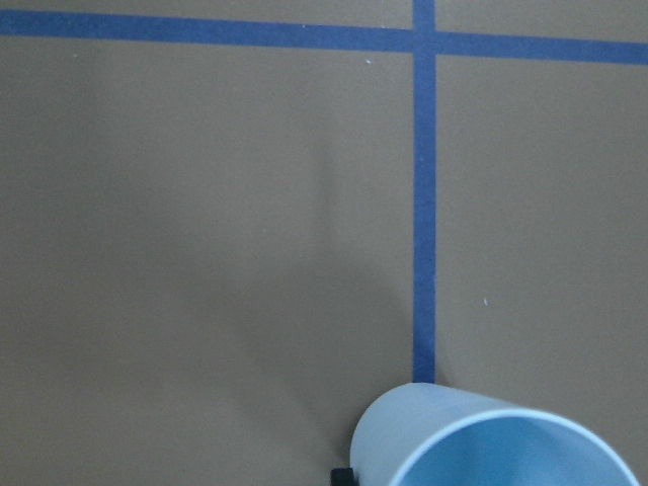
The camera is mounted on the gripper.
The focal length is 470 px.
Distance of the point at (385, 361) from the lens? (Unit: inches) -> 7.9 in
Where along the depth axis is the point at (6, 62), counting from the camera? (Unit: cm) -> 18.1 cm
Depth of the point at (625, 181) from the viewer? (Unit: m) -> 0.215 m
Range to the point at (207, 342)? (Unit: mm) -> 192 mm
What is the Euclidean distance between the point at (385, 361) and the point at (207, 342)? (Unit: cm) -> 7.5 cm
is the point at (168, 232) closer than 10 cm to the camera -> nope
